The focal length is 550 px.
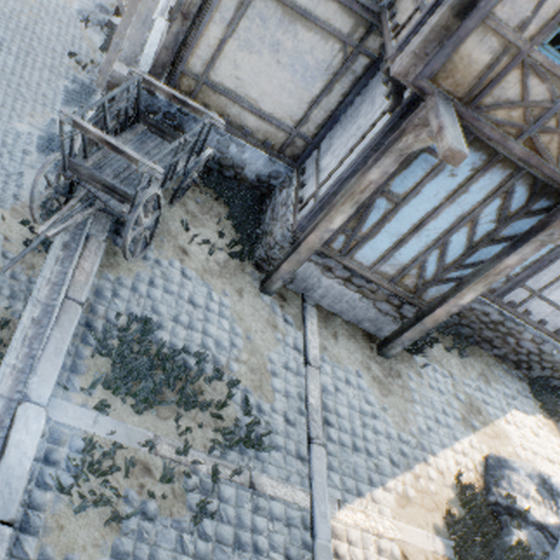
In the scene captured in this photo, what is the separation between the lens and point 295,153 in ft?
36.3

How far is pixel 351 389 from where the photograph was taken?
9.64 meters

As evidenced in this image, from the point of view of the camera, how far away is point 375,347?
1082cm

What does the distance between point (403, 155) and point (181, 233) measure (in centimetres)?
381

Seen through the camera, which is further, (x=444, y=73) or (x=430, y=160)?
(x=430, y=160)

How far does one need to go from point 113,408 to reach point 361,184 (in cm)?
469

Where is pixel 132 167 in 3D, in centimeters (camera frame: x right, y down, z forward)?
(-244, -183, 885)

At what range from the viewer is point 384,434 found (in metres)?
9.41

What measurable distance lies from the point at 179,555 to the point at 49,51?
1595 cm

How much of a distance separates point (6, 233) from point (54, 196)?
7.41 ft

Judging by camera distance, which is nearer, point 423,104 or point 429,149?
point 423,104

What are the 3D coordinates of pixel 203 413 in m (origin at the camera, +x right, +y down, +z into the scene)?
(-1.08, 1.84, 7.47)

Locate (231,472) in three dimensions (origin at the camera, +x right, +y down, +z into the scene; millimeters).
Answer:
(-670, 2524, 7143)

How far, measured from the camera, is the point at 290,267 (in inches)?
372

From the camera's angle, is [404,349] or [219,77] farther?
[404,349]

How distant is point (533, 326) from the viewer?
12.8m

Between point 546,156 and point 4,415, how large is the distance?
25.5ft

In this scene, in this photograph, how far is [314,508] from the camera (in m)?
7.53

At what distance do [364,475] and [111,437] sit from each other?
405 centimetres

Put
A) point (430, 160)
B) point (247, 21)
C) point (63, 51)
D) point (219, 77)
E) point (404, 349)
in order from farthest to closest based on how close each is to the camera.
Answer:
point (63, 51) > point (404, 349) > point (219, 77) > point (247, 21) > point (430, 160)

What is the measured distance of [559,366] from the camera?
13.3 m

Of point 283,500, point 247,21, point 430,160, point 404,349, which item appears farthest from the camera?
point 404,349

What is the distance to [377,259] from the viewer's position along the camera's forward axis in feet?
32.5
